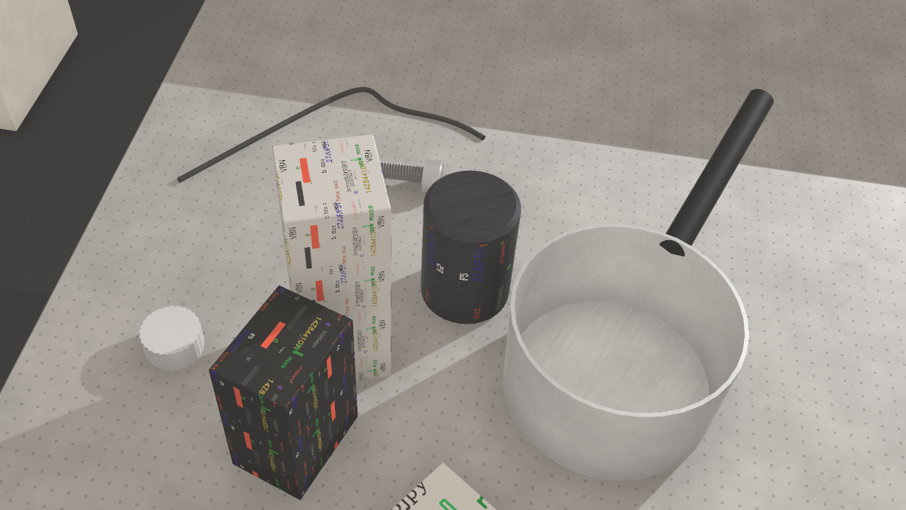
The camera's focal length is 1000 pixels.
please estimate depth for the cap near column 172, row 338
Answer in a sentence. The cap near column 172, row 338 sits about 772 millimeters away.
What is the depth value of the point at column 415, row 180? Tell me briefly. About 904 millimeters.
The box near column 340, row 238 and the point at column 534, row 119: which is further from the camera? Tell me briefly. the point at column 534, row 119
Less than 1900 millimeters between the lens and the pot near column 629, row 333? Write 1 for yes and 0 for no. 1
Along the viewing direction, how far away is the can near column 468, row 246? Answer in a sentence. It's about 741 millimeters away.
